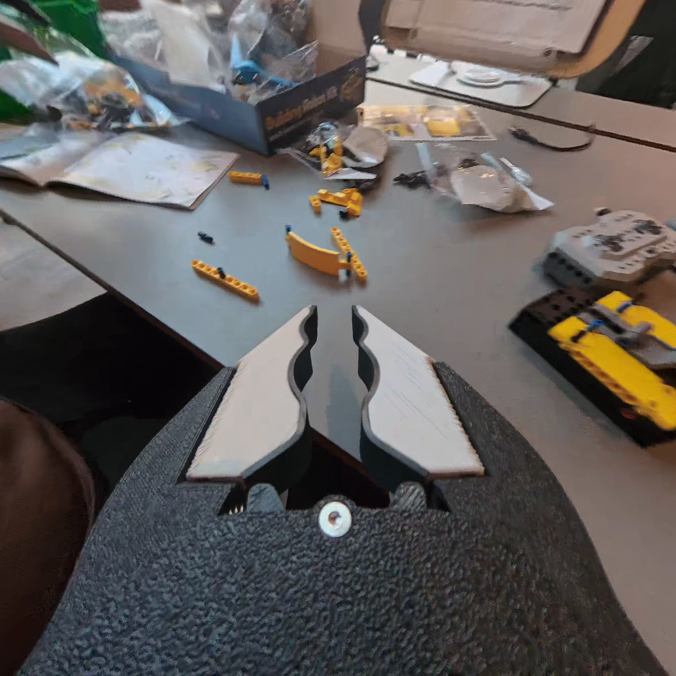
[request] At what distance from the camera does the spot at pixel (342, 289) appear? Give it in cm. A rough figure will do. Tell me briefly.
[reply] It's about 24 centimeters away.
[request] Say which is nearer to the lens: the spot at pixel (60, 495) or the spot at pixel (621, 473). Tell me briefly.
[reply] The spot at pixel (621, 473) is closest.
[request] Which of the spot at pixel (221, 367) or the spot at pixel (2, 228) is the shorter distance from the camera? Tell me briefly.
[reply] Pretty sure it's the spot at pixel (221, 367).
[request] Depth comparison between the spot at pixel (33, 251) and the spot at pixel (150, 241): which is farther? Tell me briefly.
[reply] the spot at pixel (33, 251)
